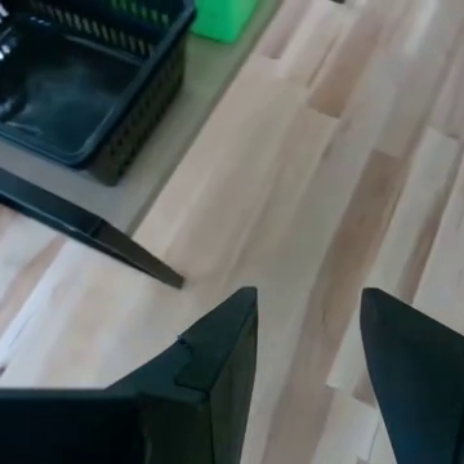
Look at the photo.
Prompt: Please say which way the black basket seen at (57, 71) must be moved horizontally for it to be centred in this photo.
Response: right

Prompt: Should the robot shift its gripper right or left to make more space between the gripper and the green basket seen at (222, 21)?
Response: right

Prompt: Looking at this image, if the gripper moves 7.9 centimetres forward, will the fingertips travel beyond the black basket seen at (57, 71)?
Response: no

